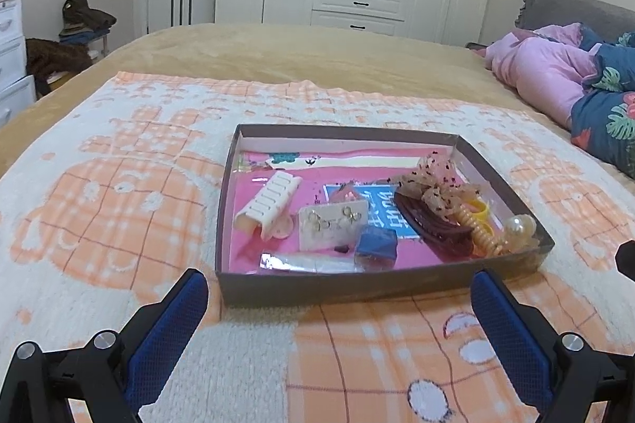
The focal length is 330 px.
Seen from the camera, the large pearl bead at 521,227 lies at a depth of 28 centimetres.
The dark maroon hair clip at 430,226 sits 30 centimetres from the camera.
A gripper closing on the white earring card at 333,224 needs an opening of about 4 centimetres.
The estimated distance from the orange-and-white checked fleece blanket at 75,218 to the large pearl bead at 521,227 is 44 centimetres.
